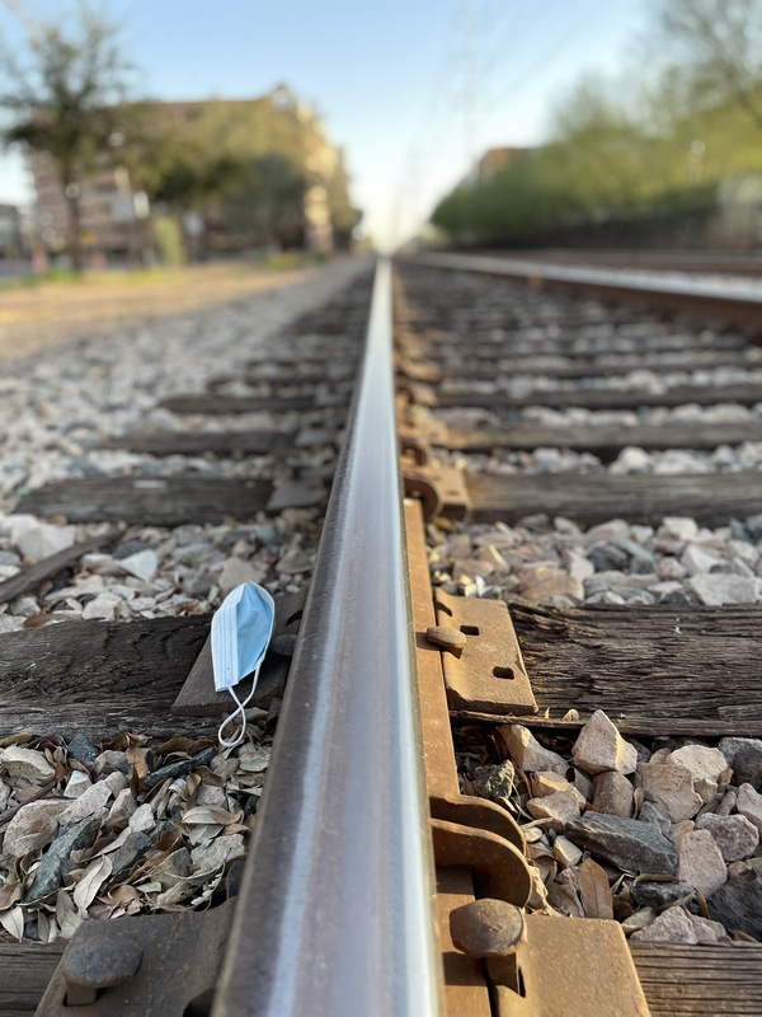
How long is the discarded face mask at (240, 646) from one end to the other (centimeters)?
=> Approximately 15.1 cm.
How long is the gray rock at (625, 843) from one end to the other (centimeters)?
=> Approximately 8.4 cm.
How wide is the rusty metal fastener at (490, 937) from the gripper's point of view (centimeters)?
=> Close to 4.3 cm.
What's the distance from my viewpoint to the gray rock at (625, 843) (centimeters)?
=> 86.8 cm or so.
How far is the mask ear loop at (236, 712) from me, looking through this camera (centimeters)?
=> The mask ear loop at (236, 712) sits about 96.9 cm away.
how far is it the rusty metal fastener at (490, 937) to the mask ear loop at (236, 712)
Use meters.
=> About 0.331 m.
